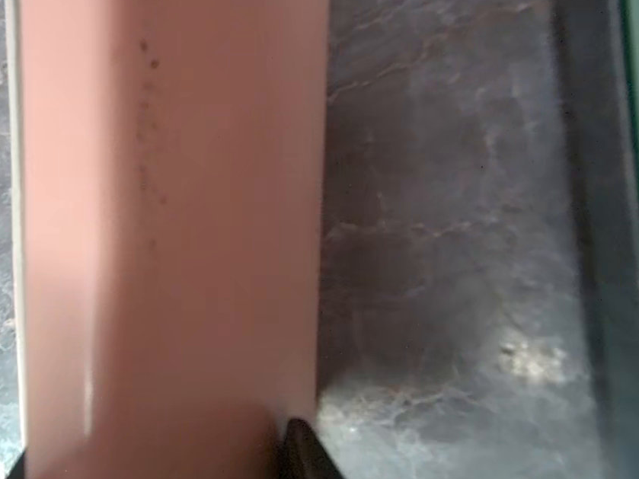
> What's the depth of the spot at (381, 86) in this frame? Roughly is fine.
The z-distance from the camera to the spot at (381, 86) is 5 inches.
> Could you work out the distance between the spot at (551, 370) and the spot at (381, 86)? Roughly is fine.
The vector from the spot at (551, 370) to the spot at (381, 86) has a length of 3 inches.
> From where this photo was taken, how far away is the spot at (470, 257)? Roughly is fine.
In camera coordinates, the spot at (470, 257) has a depth of 5 inches.
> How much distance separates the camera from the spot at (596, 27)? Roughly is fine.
Judging by eye, the spot at (596, 27) is 5 inches from the camera.
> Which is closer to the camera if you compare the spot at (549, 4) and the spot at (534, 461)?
Of the spot at (549, 4) and the spot at (534, 461), the camera is closer to the spot at (549, 4).
